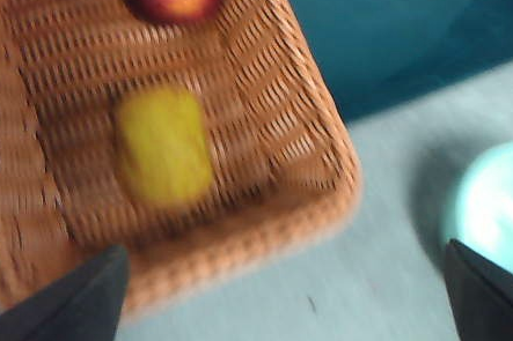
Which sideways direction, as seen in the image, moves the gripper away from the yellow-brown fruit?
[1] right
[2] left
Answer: 1
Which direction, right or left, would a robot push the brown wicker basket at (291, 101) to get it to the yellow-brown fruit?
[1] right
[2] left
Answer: 2
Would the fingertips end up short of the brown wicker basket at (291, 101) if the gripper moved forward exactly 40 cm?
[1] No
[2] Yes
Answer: 1
